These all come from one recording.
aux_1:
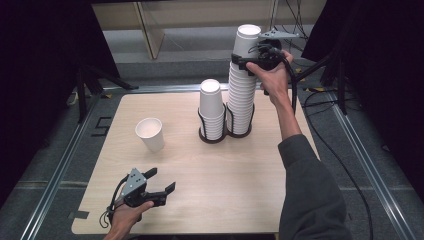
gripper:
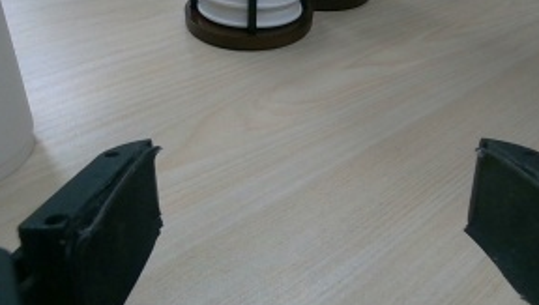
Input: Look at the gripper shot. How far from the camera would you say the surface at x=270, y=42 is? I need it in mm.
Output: about 296 mm
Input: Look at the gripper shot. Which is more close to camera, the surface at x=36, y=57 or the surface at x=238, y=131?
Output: the surface at x=238, y=131
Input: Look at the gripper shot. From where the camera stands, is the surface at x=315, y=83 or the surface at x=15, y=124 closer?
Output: the surface at x=15, y=124
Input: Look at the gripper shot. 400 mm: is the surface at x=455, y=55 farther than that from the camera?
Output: no
